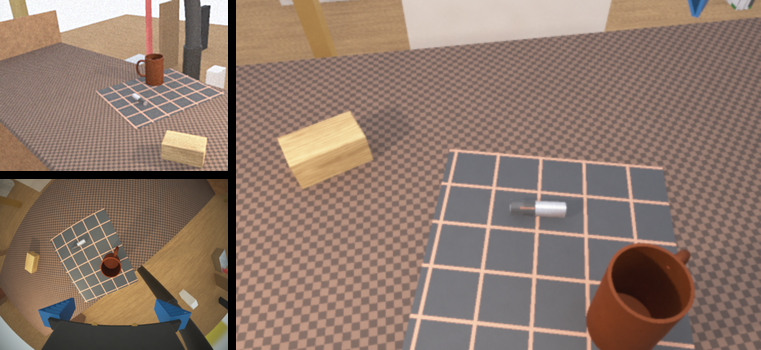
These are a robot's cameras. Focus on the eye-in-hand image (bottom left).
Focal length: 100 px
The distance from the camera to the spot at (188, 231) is 1284 millimetres.
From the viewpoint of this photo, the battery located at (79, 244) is 408 millimetres away.
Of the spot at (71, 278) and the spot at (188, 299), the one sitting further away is the spot at (188, 299).
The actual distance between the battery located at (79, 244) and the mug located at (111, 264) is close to 161 millimetres.
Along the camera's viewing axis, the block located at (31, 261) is 396 millimetres out.
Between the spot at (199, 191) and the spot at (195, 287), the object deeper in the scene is the spot at (195, 287).
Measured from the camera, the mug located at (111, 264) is 445 millimetres away.
